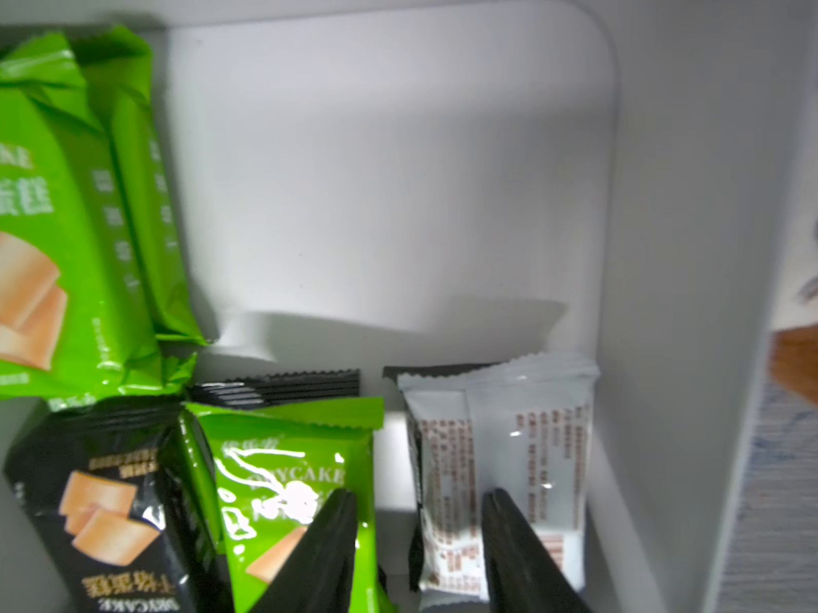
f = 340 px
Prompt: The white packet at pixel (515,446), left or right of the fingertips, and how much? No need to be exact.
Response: right by 2 centimetres

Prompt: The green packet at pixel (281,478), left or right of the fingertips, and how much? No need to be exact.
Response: left by 4 centimetres

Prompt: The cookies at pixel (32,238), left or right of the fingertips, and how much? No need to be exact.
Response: left by 9 centimetres

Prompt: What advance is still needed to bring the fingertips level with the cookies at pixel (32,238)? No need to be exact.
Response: 1 centimetre

